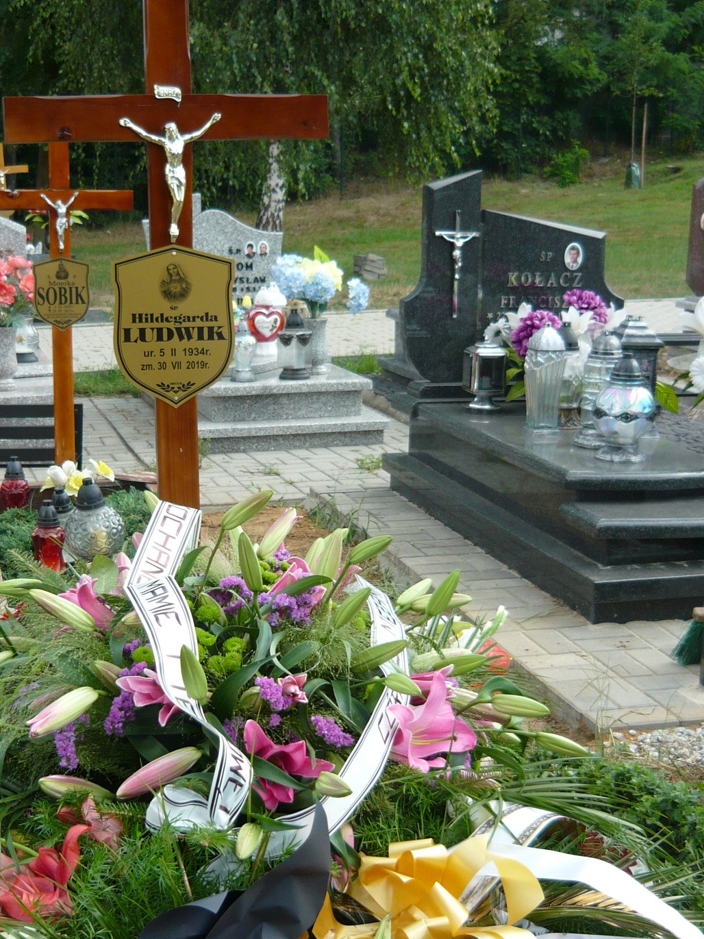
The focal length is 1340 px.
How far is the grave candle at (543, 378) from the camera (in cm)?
487.0
